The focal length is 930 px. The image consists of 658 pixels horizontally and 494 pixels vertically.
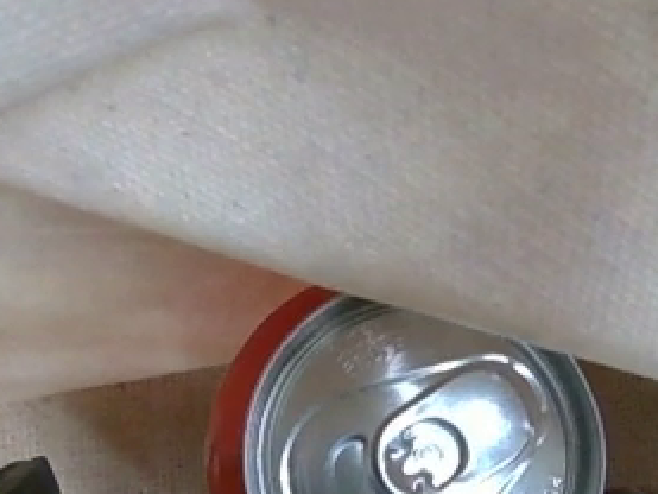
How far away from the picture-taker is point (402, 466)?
0.424ft

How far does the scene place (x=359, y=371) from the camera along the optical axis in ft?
0.433

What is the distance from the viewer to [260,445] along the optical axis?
12.8cm

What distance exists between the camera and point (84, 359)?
218mm

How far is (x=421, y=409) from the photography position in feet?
0.430

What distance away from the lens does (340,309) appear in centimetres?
13.2

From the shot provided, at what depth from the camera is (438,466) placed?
0.130 m

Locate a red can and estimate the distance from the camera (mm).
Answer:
(409, 469), 129 mm

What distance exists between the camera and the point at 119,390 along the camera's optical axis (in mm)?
230

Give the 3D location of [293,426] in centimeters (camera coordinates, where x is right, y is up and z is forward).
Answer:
(-0.5, -2.5, 12.9)

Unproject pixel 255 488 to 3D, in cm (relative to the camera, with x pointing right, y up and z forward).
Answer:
(-1.0, -3.4, 12.7)
